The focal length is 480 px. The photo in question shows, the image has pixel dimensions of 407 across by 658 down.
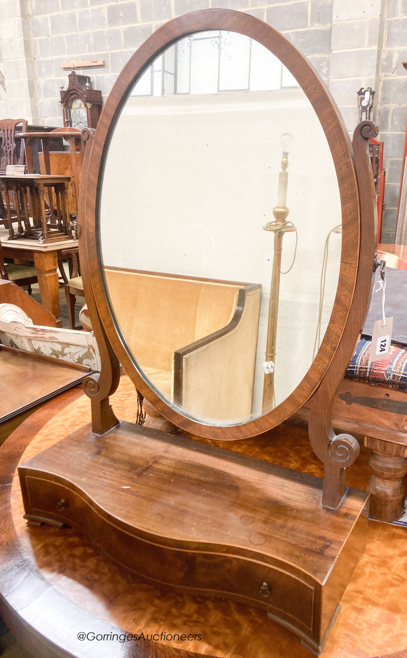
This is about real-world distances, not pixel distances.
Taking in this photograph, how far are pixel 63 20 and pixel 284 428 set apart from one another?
4.80m

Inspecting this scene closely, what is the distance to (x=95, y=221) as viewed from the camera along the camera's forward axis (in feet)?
2.42

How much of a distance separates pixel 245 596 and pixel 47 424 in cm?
62

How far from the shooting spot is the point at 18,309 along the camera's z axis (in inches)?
68.3

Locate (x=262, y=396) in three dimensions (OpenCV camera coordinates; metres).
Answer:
(0.08, 0.09, 0.67)

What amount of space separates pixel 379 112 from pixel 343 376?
2.97m

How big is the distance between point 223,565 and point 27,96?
531cm

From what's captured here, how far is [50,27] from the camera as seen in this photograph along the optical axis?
4574 mm

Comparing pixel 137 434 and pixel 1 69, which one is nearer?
pixel 137 434

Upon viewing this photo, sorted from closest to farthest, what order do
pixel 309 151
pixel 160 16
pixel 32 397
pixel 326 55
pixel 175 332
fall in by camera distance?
pixel 309 151 → pixel 175 332 → pixel 32 397 → pixel 326 55 → pixel 160 16

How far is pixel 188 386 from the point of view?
28.6 inches

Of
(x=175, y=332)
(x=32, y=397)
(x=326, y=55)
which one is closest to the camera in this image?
(x=175, y=332)

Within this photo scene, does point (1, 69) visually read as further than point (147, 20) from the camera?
Yes

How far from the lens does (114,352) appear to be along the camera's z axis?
2.67ft

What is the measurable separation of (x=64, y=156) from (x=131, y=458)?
11.8ft

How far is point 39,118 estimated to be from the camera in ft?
16.2

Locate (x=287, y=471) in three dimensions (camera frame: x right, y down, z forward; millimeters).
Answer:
(125, 211, 715)

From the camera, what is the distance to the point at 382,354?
0.62 meters

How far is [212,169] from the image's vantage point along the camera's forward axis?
2.07 feet

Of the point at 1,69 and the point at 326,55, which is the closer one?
the point at 326,55

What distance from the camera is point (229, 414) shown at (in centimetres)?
70

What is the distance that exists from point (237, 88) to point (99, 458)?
22.6 inches

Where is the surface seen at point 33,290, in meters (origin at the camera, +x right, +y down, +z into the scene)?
(-1.41, -0.32, 3.98)
